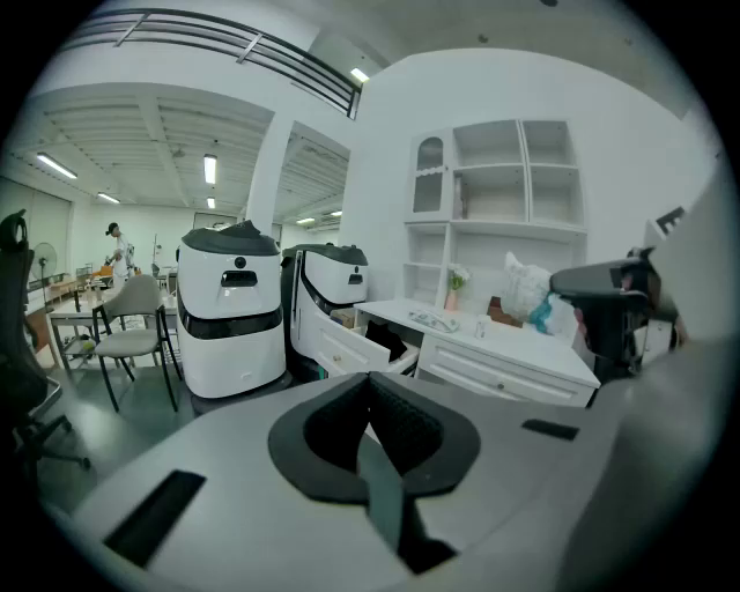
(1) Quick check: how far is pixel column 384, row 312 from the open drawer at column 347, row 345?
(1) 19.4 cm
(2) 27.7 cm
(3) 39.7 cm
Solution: (2) 27.7 cm
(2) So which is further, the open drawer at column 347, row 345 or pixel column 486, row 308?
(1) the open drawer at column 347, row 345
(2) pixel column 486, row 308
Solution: (2) pixel column 486, row 308
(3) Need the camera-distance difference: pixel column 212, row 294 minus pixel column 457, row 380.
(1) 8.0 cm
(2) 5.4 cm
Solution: (1) 8.0 cm
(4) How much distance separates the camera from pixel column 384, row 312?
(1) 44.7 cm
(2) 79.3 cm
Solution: (2) 79.3 cm
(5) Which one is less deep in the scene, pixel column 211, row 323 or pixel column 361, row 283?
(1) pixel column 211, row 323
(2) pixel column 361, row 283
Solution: (1) pixel column 211, row 323
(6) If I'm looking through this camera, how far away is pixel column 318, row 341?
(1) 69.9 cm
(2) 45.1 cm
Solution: (1) 69.9 cm
